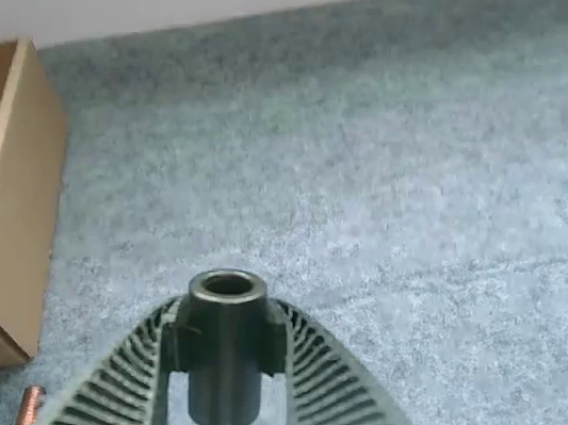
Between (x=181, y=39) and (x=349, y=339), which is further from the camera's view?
(x=181, y=39)

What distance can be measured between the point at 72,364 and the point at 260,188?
14.0cm

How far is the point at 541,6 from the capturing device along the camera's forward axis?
412 mm

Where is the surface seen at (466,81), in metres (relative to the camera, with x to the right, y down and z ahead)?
(0.131, -0.095, 0.355)

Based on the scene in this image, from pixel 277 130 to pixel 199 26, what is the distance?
15.8 cm

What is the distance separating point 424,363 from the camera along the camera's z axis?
0.738ft

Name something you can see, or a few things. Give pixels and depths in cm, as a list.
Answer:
- smooth hollow black sleeve (224, 353): 11.2 cm

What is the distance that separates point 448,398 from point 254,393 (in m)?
0.129

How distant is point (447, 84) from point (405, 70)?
3.3 centimetres

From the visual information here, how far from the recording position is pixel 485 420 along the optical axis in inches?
8.20

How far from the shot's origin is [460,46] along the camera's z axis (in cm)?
38.3

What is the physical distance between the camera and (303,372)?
0.320ft

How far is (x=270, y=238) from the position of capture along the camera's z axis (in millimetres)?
273

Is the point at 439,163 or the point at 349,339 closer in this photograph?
the point at 349,339

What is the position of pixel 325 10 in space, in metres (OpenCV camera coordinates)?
(0.036, -0.178, 0.427)

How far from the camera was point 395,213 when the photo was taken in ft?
0.923

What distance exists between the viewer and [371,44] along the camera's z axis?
0.392m

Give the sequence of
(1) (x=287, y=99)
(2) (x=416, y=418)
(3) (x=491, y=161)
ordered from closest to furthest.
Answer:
(2) (x=416, y=418) < (3) (x=491, y=161) < (1) (x=287, y=99)
